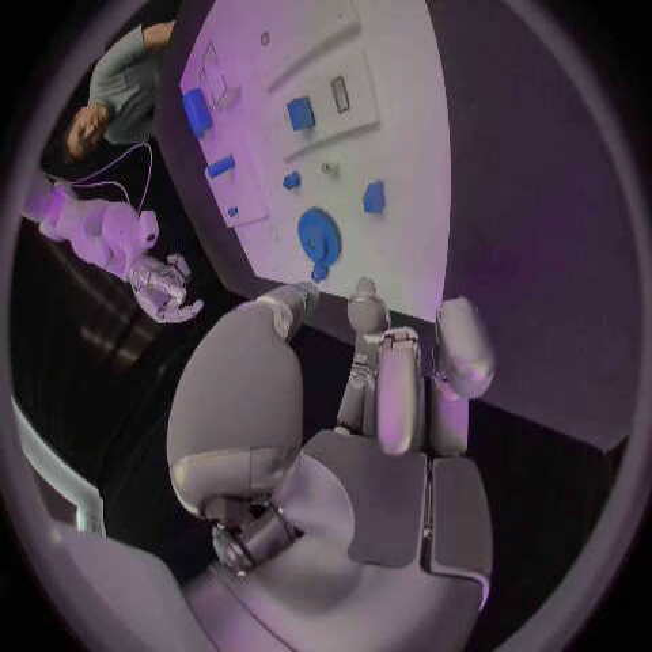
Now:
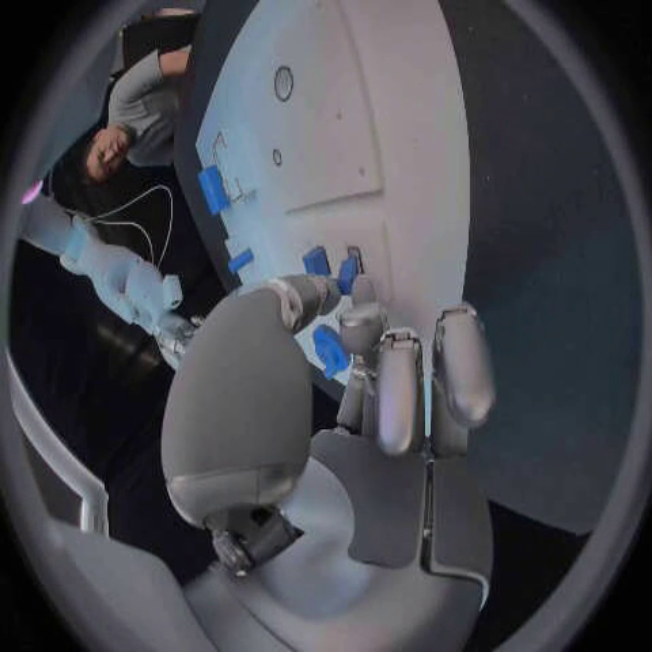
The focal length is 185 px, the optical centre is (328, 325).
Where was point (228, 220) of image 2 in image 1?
[209, 145]
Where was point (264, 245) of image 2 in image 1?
[245, 144]
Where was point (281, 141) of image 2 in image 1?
[270, 26]
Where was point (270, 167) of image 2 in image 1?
[258, 53]
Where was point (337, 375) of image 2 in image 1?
[325, 285]
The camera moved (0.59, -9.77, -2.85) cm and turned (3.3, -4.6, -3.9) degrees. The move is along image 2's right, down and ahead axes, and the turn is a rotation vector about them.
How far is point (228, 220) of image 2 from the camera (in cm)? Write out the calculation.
Same point in image 1: (209, 145)
Lens distortion: too large to triangulate
Depth by eye ~ 27.2 cm
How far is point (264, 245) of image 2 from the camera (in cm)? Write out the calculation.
Same point in image 1: (245, 144)
Lens distortion: too large to triangulate
Depth by eye ~ 22.8 cm
